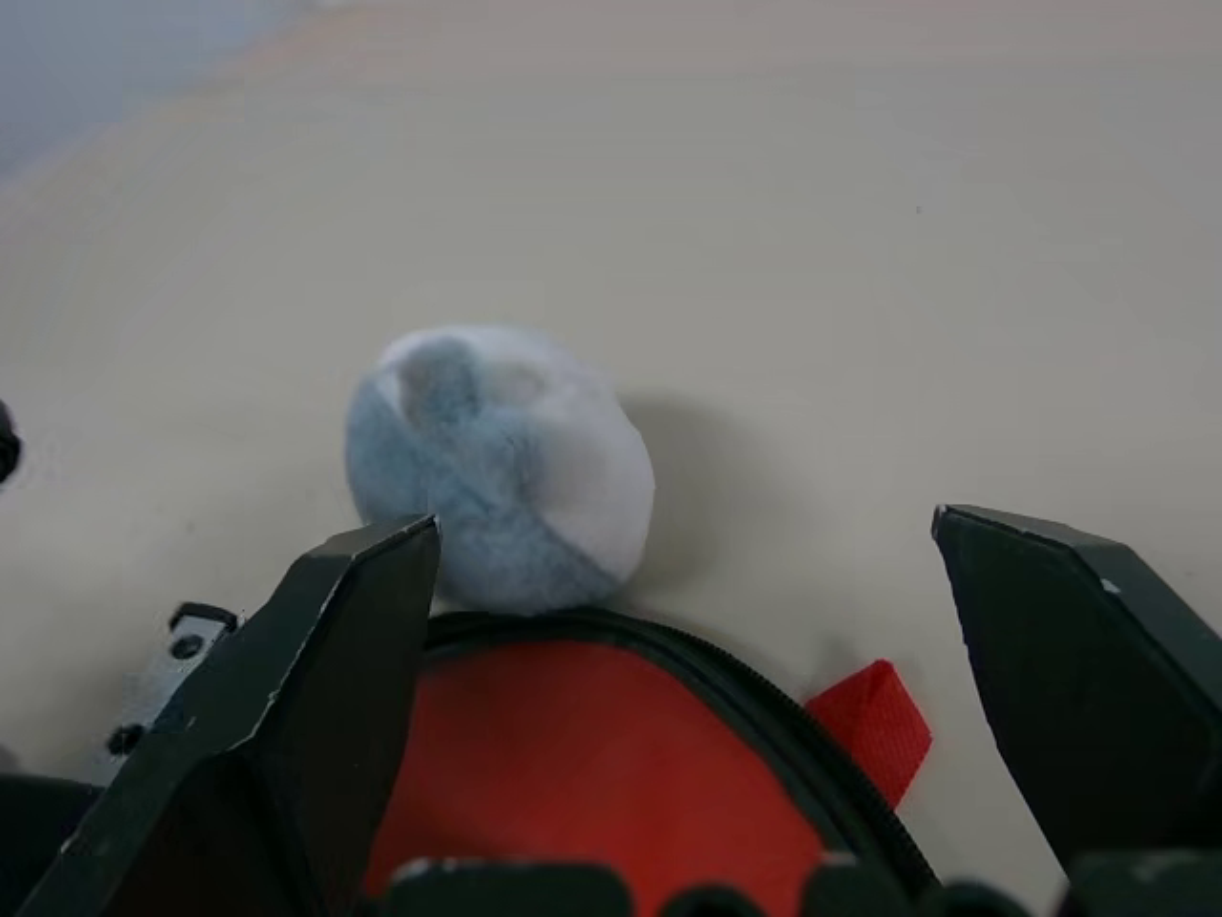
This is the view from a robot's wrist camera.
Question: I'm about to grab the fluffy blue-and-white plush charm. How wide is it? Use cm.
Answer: ~7.0 cm

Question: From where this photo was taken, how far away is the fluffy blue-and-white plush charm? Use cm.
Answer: ~15.4 cm

